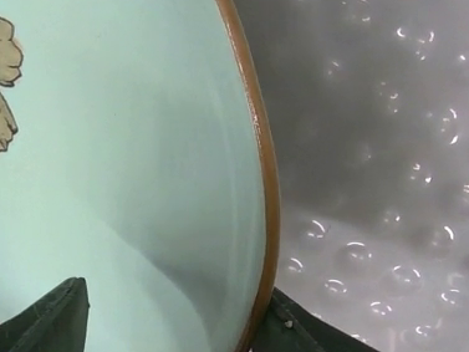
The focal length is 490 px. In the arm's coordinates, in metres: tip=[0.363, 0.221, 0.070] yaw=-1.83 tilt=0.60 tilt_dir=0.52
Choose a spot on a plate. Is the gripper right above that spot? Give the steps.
Plate: pixel (77, 88)
Spot straight below the gripper: (171, 278)
Offset right in the image ≈ -0.043 m
Offset up in the image ≈ 0.052 m
Image right, in the arm's axes = (cos(yaw), sin(yaw)) = (cos(-1.83), sin(-1.83)) = (-0.256, -0.967)
Image up, in the arm's axes = (-sin(yaw), cos(yaw)) = (0.967, -0.256)
Move = offset right * image right + offset up * image up = -0.043 * (-0.256, -0.967) + 0.052 * (0.967, -0.256) = (0.061, 0.028) m
New position = tip + move = (0.363, 0.221) + (0.061, 0.028) = (0.424, 0.249) m
Distance to move = sqrt(0.061^2 + 0.028^2) = 0.067 m
Lined up (within 0.02 m)? 0.067 >= 0.02, so no
